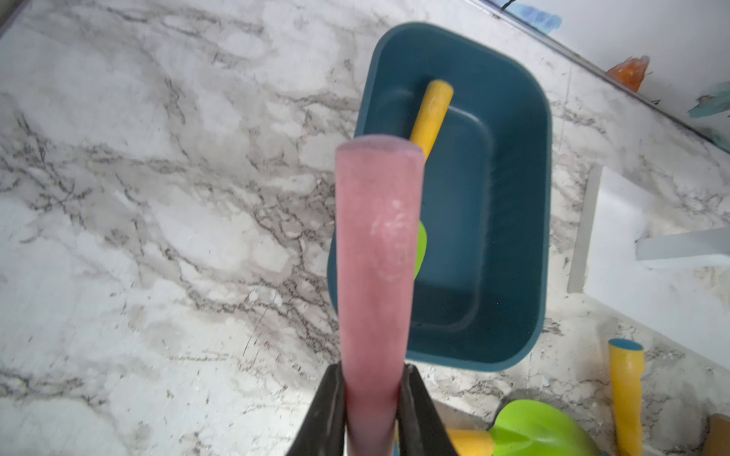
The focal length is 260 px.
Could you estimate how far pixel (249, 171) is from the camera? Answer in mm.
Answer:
I'd say 224 mm.
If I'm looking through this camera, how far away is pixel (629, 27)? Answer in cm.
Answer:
I'd say 32.7 cm.
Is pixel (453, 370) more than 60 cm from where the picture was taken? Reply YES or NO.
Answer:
NO.
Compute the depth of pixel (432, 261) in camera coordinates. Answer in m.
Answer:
0.247 m, roughly.
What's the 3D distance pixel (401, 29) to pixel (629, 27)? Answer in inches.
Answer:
Around 13.5 in, point to point.
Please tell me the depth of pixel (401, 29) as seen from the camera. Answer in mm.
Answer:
It's about 203 mm away.
